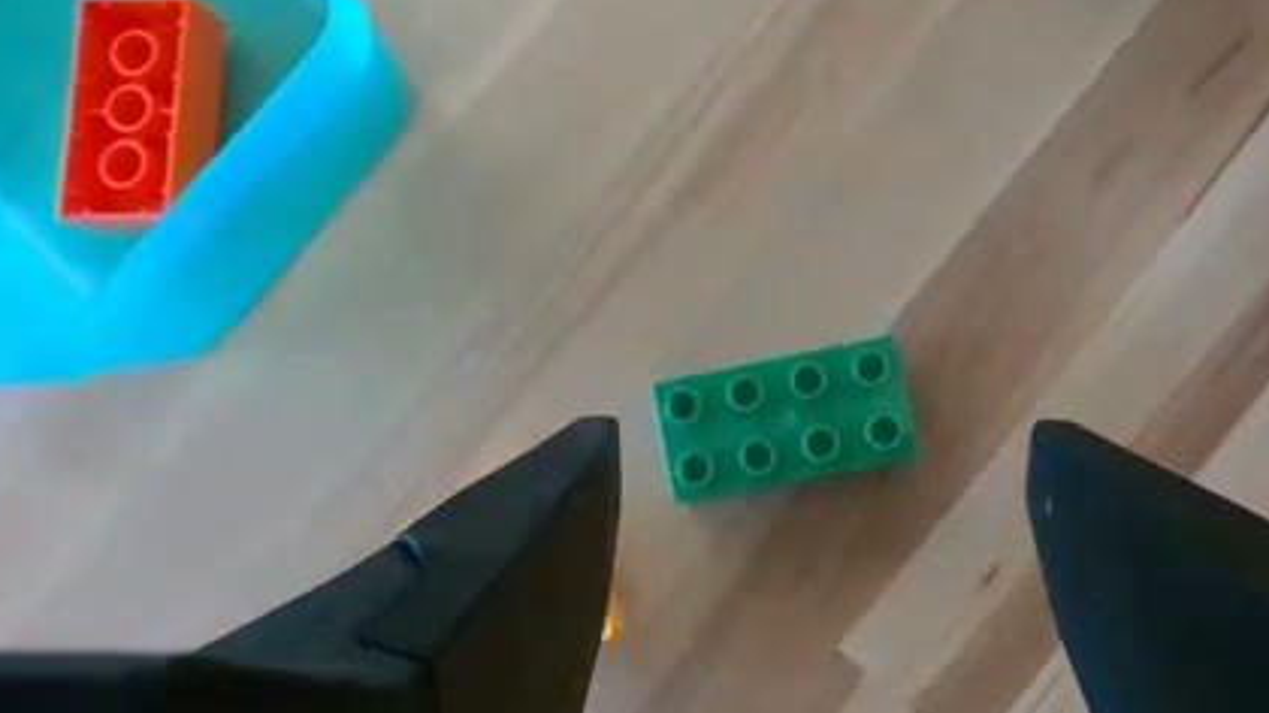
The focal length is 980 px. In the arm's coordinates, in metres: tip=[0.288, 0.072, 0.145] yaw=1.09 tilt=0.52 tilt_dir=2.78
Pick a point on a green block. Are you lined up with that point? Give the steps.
Green block: at (784, 418)
Where the gripper would land: (834, 468)
Error right in the picture ≈ -0.012 m
Error up in the picture ≈ 0.013 m
Picture right, in the arm's axes = (cos(yaw), sin(yaw)) = (cos(1.09), sin(1.09)) = (0.462, 0.887)
Picture up, in the arm's axes = (-sin(yaw), cos(yaw)) = (-0.887, 0.462)
Move = error right × picture right + error up × picture up = -0.012 × (0.462, 0.887) + 0.013 × (-0.887, 0.462) = (-0.017, -0.005) m
Goal = tip + move = (0.288, 0.072) + (-0.017, -0.005) = (0.271, 0.067) m
Length of the move = √((-0.017)² + (-0.005)²) = 0.018 m
Lined up (within 0.02 m)? 0.018 < 0.02, so yes
